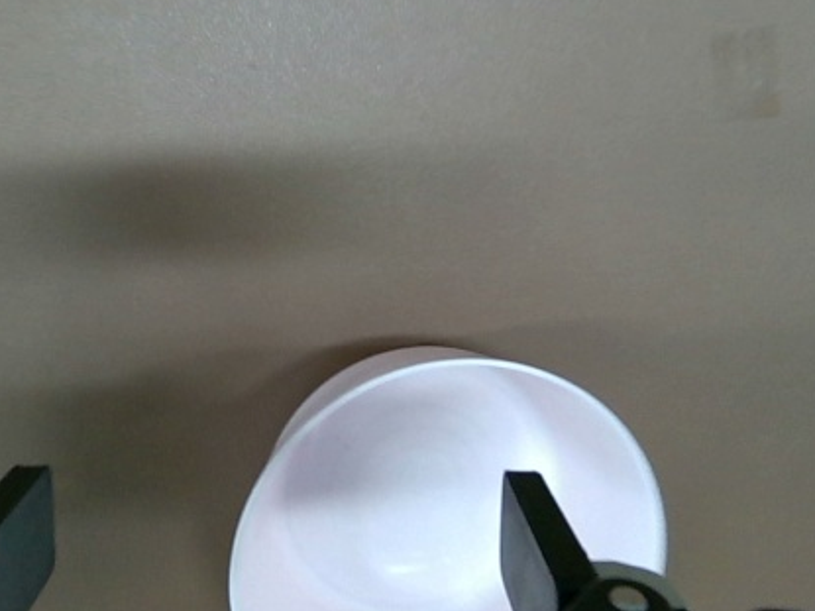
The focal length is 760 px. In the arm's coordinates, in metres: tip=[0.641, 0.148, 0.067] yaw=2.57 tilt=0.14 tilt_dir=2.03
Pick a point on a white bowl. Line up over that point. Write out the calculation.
White bowl: at (368, 537)
Where the gripper would land: (267, 361)
Gap right in the picture ≈ 0.031 m
Gap up in the picture ≈ -0.062 m
Picture right, in the arm's axes = (cos(yaw), sin(yaw)) = (cos(2.57), sin(2.57)) = (-0.841, 0.541)
Picture up, in the arm's axes = (-sin(yaw), cos(yaw)) = (-0.541, -0.841)
Move = gap right × picture right + gap up × picture up = 0.031 × (-0.841, 0.541) + (-0.062) × (-0.541, -0.841) = (0.007, 0.069) m
New position = tip + move = (0.641, 0.148) + (0.007, 0.069) = (0.648, 0.217) m
Length of the move = √(0.007² + 0.069²) = 0.069 m
Already lined up (within 0.02 m)? 0.069 ≥ 0.02, so no
